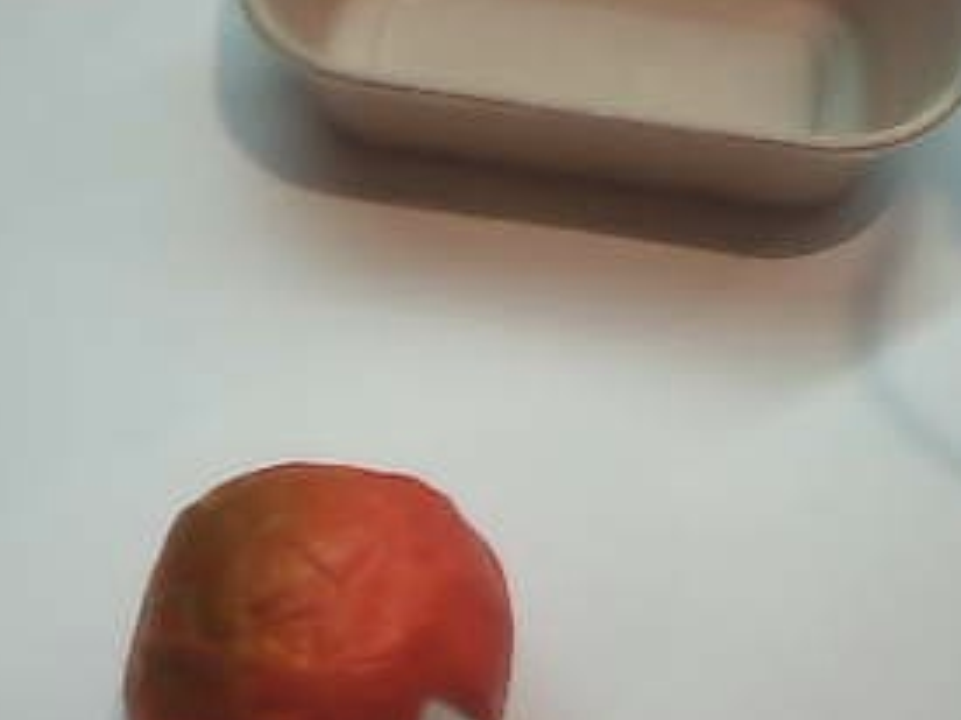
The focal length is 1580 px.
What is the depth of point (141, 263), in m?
0.401
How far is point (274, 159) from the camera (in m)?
0.422
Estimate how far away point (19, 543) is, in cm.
35.8
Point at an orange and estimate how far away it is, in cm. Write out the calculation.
Location: (319, 595)
Edge pixels: (131, 662), (508, 662)
Span in the image = 508 - 131 = 377 px
Real span ≈ 6.9 cm
Depth = focal length × real span / span in the image = 1580 × 6.9 / 377 = 28.9 cm
